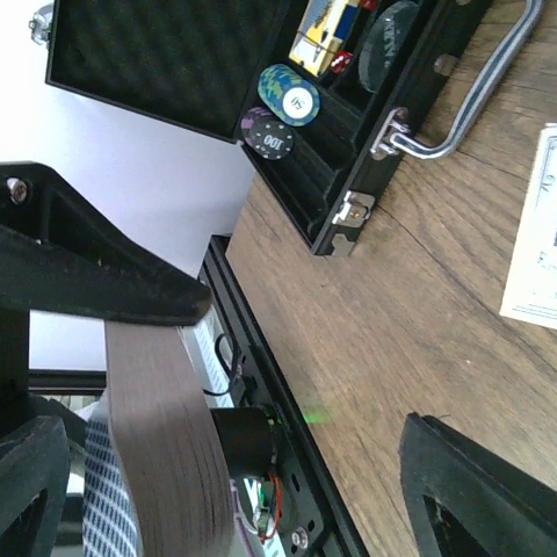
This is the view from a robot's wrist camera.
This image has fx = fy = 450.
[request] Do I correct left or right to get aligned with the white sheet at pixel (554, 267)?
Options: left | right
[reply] right
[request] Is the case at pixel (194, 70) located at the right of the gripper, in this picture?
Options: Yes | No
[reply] No
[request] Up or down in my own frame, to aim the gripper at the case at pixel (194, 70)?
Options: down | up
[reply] up
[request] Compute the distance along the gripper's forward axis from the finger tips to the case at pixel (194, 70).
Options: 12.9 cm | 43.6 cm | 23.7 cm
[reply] 43.6 cm
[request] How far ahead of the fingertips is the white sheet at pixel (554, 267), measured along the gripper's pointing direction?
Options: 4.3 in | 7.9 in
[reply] 4.3 in
